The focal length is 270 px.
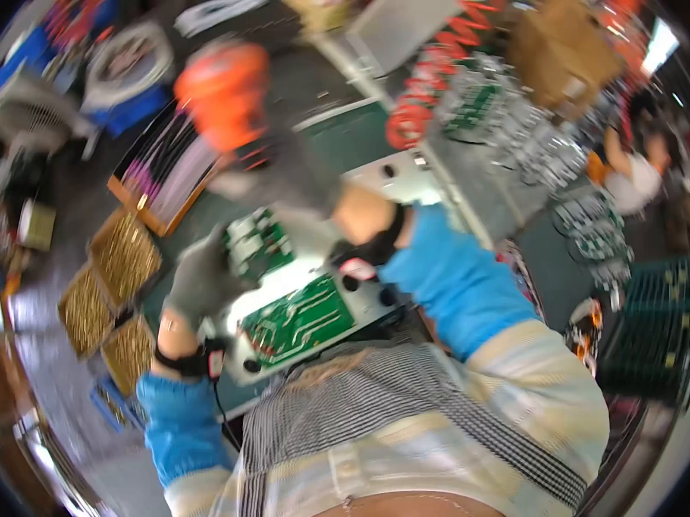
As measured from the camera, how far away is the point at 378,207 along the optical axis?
0.878ft

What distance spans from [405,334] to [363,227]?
262mm

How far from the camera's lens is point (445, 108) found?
1.951ft

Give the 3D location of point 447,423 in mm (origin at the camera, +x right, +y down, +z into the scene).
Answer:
(81, 130, 167)

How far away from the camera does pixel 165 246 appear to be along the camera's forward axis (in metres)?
0.502

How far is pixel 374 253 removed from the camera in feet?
0.931

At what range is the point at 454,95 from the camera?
540 mm

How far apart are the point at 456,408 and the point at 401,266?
0.151 meters

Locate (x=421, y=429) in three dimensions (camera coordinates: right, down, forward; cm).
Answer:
(6.2, 13.7, 17.3)

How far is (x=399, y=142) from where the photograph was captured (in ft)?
1.814

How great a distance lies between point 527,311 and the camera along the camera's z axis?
0.752ft

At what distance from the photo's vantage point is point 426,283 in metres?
0.283

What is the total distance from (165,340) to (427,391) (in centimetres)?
31.7

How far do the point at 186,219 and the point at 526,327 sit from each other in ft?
2.080

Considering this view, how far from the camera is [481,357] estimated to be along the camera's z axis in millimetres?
212

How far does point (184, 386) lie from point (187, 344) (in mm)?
58

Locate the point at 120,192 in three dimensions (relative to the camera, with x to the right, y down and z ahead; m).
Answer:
(-0.563, -0.164, 0.469)

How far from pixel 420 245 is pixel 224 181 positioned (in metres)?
0.194
